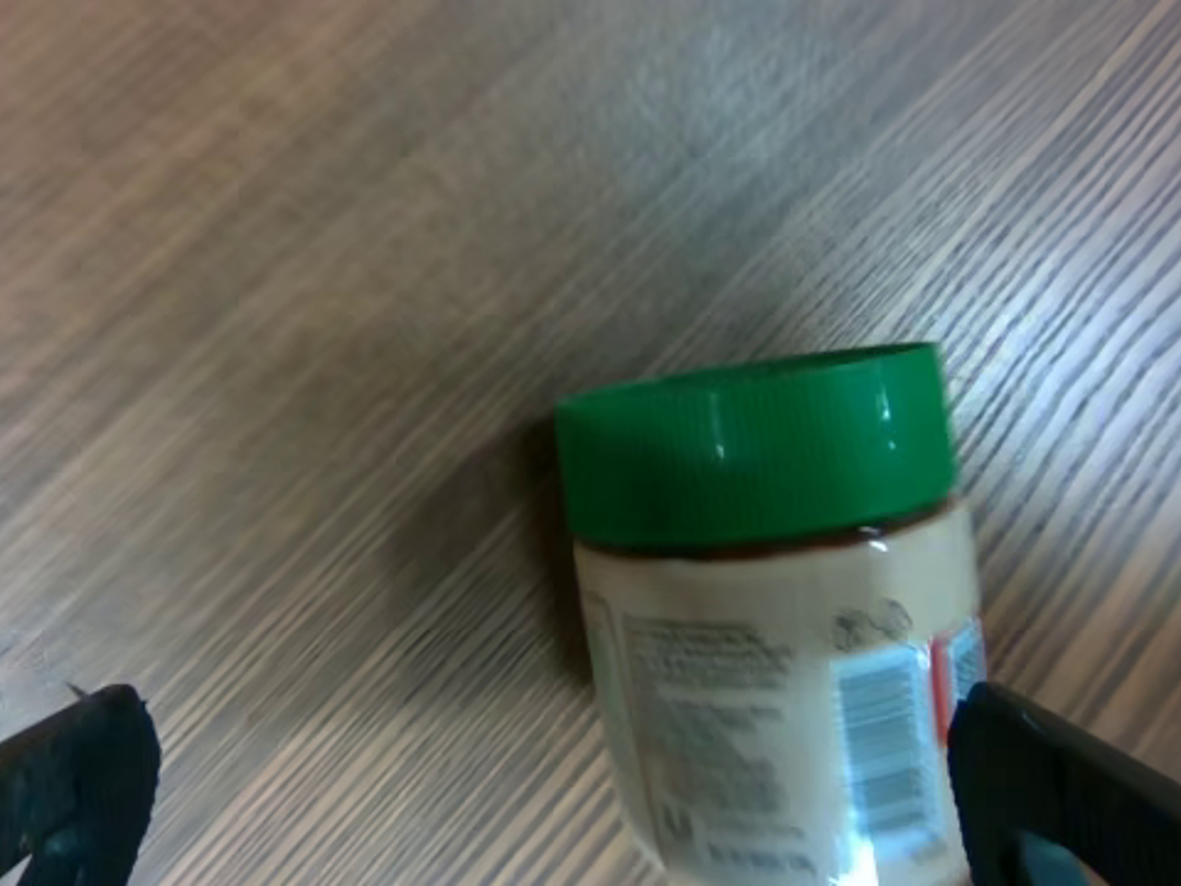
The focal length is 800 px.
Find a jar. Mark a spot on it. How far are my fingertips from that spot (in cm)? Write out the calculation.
Where the fingertips would meet: at (547, 727), depth ≈ 9.5 cm
Jar: at (768, 520), depth ≈ 11.9 cm
Ahead = object depth - fingertip depth = 11.9 - 9.5 = 2.4 cm
Right of the fingertips ≈ 3.3 cm
Down from the fingertips ≈ -2.2 cm
Straight-line distance = sqrt(ahead^2 + right^2 + down^2) = sqrt(2.4^2 + 3.3^2 + (-2.2)^2) = 4.6 cm
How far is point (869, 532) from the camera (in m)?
0.12
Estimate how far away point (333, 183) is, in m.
0.15
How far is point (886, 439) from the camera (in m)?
0.12
